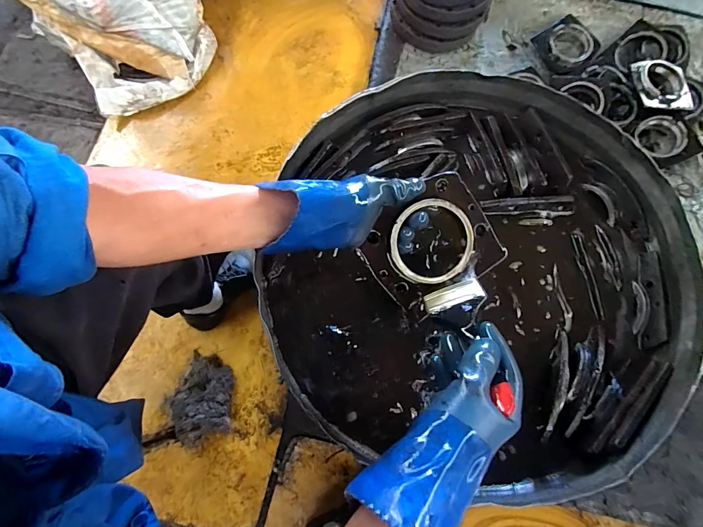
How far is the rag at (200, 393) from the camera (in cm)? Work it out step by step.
Endpoints: (196, 350), (196, 445)
True size ≈ 21.0 cm
Apparent size = 445 − 350 = 95 px
Focal length ≈ 370 px
Depth = focal length × true size ÷ apparent size = 370 × 21.0 ÷ 95 = 81.8 cm
